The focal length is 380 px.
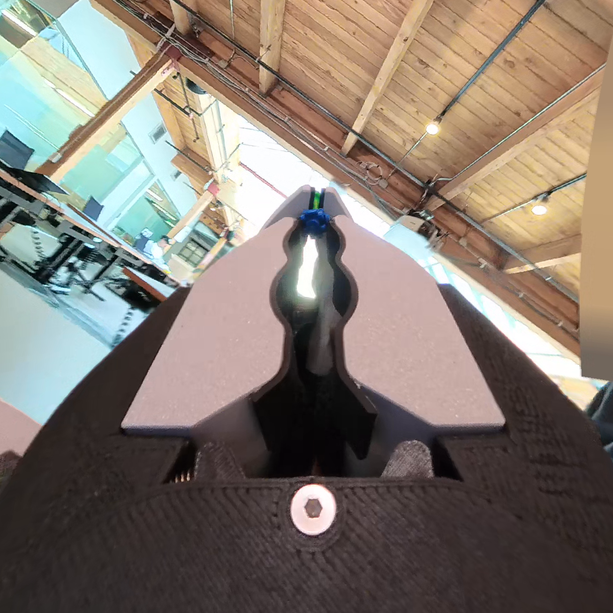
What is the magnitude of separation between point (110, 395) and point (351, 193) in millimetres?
4663

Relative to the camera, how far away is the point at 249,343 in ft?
0.267

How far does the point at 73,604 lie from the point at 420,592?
3.8 cm

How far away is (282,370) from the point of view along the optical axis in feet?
0.248

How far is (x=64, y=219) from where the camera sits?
3048mm

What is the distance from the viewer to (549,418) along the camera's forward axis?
6.7 cm

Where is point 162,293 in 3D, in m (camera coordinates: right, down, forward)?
(-0.675, -0.083, 1.820)

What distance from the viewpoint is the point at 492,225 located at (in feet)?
13.835

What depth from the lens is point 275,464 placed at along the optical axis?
0.534 ft

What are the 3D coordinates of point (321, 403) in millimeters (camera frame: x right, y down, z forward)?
(6, 36, 156)

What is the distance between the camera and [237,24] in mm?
3748

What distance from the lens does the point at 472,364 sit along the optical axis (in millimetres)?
75

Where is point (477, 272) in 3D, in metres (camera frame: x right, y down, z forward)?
(2.094, -0.455, 4.540)

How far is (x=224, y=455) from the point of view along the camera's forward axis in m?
0.063
